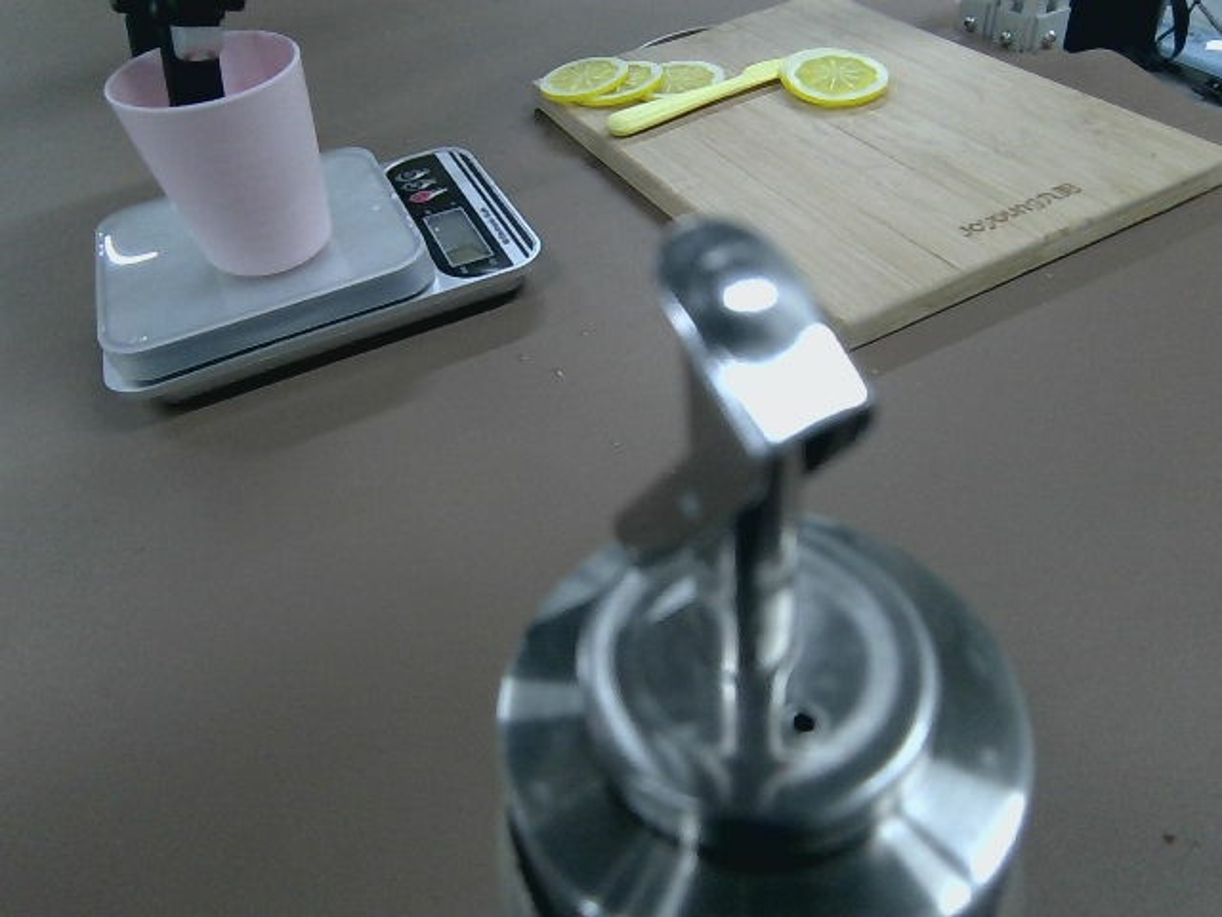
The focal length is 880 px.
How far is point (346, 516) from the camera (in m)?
0.338
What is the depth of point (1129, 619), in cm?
27.1
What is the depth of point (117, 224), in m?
0.450
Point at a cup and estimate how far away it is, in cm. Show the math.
Pixel: (235, 161)
Opposite edges: (153, 172), (316, 139)
Size in pixels = sqrt((316 - 153)**2 + (172 - 139)**2) = 166 px
True size ~ 6.5 cm
Depth = focal length * true size / size in pixels = 880 * 6.5 / 166 = 34.5 cm
